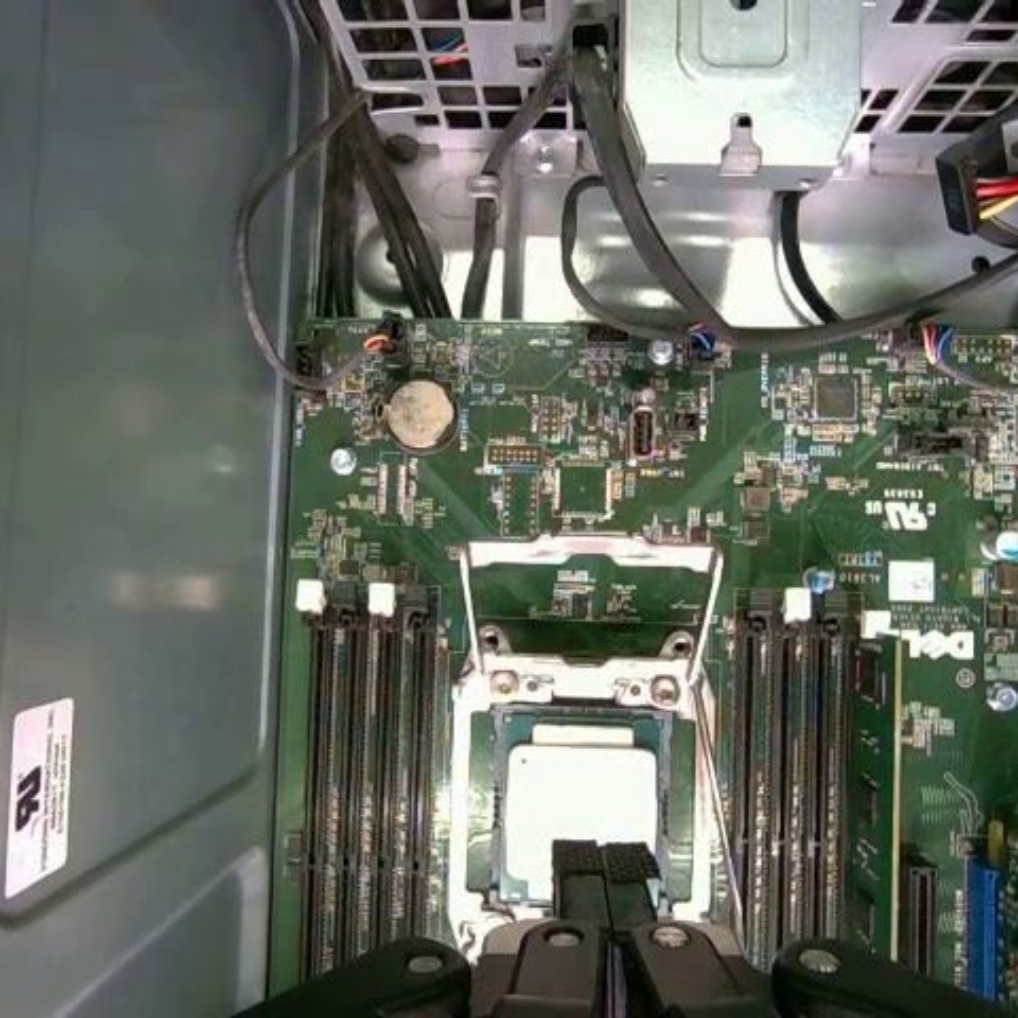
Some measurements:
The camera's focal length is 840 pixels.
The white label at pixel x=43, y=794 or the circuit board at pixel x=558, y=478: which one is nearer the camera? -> white label
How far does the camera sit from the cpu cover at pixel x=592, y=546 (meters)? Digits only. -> 0.246
